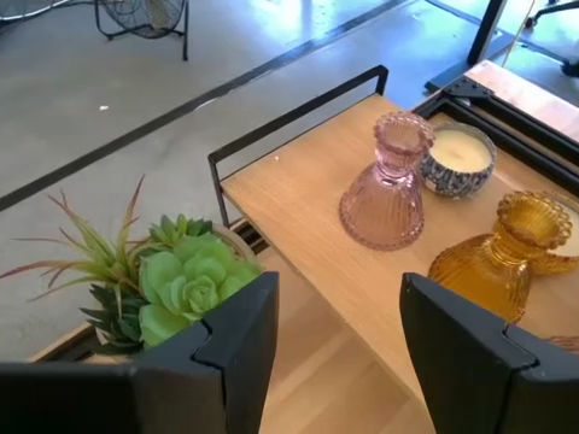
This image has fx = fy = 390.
The side-to-side move that centers the gripper on the succulent located at column 174, row 271 is 4.0 inches to the left.
The gripper's remaining advance to be level with the succulent located at column 174, row 271 is 5.9 inches.
